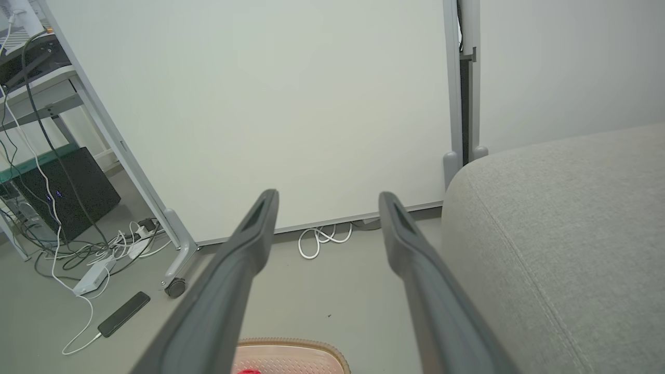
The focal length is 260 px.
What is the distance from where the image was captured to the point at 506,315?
0.856ft

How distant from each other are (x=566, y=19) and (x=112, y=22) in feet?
3.598

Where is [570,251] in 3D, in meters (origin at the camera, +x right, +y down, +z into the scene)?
(0.239, 0.064, 0.241)

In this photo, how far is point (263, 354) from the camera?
1.554ft

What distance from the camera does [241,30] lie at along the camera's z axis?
612mm

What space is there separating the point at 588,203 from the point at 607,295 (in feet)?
0.395

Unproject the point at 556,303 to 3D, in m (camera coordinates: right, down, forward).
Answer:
(0.203, 0.105, 0.218)

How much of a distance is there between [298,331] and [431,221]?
0.535m

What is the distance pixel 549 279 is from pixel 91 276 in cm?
152.1

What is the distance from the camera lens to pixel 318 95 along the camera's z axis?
0.673 meters

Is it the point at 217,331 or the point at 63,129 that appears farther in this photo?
the point at 63,129

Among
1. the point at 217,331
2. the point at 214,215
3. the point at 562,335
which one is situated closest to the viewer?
the point at 217,331

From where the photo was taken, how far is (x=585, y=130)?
653mm

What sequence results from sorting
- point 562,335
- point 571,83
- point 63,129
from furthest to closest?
1. point 63,129
2. point 571,83
3. point 562,335

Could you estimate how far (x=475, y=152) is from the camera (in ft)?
2.338

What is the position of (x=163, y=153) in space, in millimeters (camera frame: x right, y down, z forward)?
(-525, -104, 798)

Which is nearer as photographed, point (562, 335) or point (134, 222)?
point (562, 335)

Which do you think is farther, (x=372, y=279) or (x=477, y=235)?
(x=372, y=279)

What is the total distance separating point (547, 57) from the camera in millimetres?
580

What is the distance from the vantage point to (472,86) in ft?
2.077

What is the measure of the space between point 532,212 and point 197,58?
30.55 inches

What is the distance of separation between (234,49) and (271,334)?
0.732 m

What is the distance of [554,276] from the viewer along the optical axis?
23.4 centimetres
